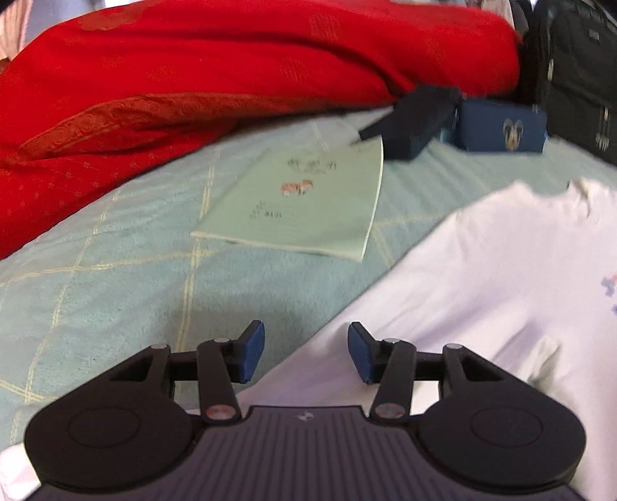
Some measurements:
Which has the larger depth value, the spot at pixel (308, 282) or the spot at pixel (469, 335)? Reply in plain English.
The spot at pixel (308, 282) sits farther back.
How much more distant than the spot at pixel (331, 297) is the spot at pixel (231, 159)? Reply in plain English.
Around 7.0 inches deeper.
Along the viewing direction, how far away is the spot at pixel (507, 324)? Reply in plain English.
Its depth is about 5.6 inches.
